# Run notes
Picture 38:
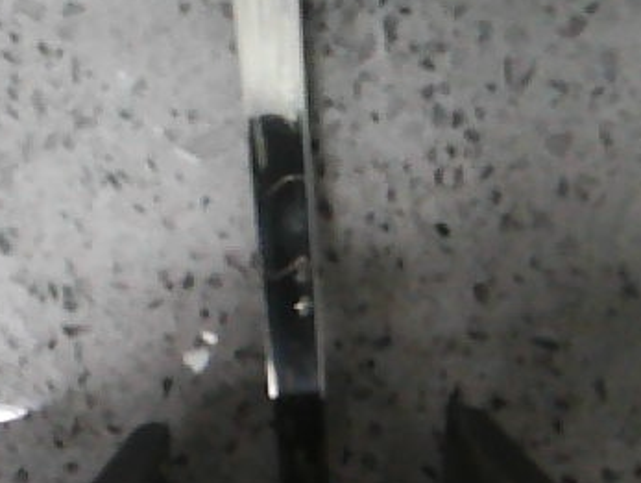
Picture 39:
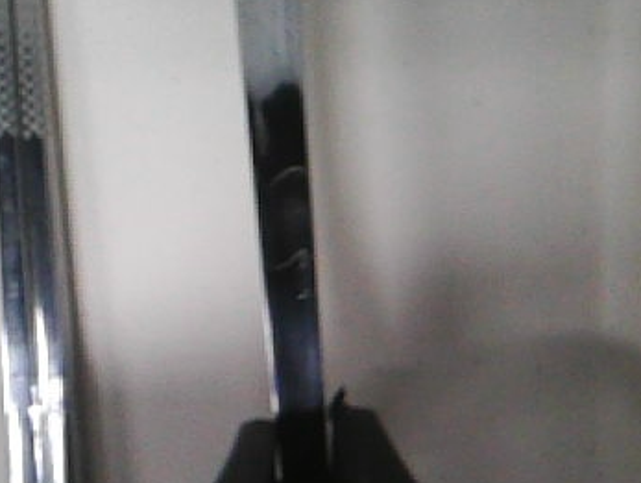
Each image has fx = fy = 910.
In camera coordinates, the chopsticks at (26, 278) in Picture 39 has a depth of 13.6 centimetres.
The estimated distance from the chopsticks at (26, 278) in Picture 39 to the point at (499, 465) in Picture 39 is 7.5 centimetres.
